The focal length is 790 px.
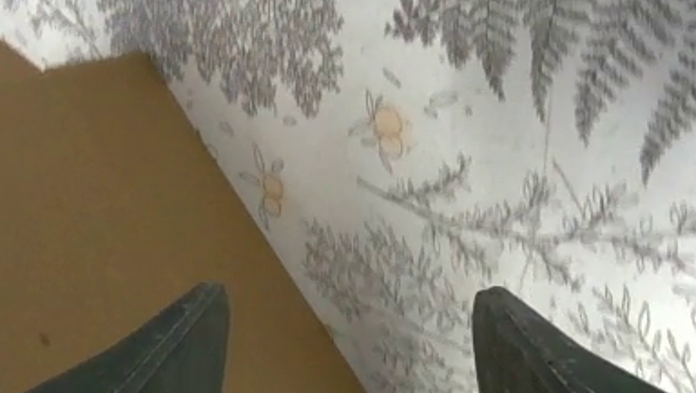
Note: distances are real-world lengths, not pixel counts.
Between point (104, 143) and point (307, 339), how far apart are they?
99mm

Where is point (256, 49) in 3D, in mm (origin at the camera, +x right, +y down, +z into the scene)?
(-31, -49, 263)

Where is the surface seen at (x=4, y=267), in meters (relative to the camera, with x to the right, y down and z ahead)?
(-0.093, 0.019, 0.212)

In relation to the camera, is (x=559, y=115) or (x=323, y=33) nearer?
(x=559, y=115)

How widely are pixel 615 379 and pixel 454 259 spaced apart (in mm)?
148

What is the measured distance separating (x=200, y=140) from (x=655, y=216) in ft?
0.556

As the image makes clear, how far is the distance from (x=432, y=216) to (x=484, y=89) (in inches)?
1.81

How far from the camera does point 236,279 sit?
0.273 meters

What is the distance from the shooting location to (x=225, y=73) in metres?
0.277

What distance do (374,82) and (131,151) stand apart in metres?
0.089

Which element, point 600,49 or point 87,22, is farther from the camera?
point 87,22

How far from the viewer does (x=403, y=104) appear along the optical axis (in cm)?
23.4

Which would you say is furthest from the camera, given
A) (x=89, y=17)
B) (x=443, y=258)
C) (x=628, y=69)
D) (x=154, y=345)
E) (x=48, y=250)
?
(x=89, y=17)

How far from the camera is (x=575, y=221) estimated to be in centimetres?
21.2

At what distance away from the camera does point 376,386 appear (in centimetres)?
28.7

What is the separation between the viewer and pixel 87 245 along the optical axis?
0.235m

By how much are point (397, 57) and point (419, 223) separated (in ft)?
0.173

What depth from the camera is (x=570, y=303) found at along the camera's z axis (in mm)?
222

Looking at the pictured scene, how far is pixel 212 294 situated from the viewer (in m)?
0.135

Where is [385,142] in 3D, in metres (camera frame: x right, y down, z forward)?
(0.011, -0.017, 0.243)

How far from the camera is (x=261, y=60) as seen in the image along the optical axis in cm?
26.4

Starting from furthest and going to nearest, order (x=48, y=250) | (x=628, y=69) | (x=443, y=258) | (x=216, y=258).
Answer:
(x=216, y=258)
(x=443, y=258)
(x=48, y=250)
(x=628, y=69)

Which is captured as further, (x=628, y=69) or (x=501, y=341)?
(x=628, y=69)
